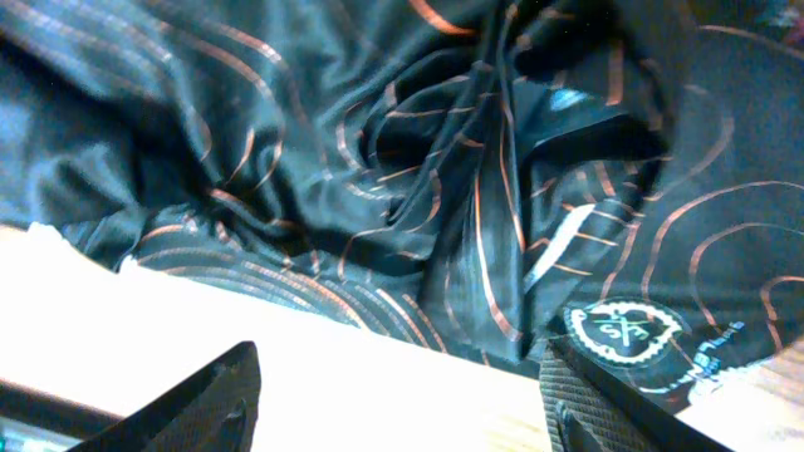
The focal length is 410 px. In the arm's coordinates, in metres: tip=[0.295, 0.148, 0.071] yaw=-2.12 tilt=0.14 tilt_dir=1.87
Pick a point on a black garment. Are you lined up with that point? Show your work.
Black garment: pixel (336, 156)
Going straight down, the gripper lands at: (416, 221)
Error right in the picture ≈ -0.030 m
Error up in the picture ≈ 0.024 m
Picture right, in the arm's axes = (cos(yaw), sin(yaw)) = (cos(-2.12), sin(-2.12)) = (-0.522, -0.853)
Picture up, in the arm's axes = (-sin(yaw), cos(yaw)) = (0.853, -0.522)
Move = error right * picture right + error up * picture up = -0.030 * (-0.522, -0.853) + 0.024 * (0.853, -0.522) = (0.036, 0.013) m
New position = tip + move = (0.295, 0.148) + (0.036, 0.013) = (0.331, 0.161) m
Distance to move = sqrt(0.036^2 + 0.013^2) = 0.038 m
Lined up (within 0.02 m)? 0.038 >= 0.02, so no
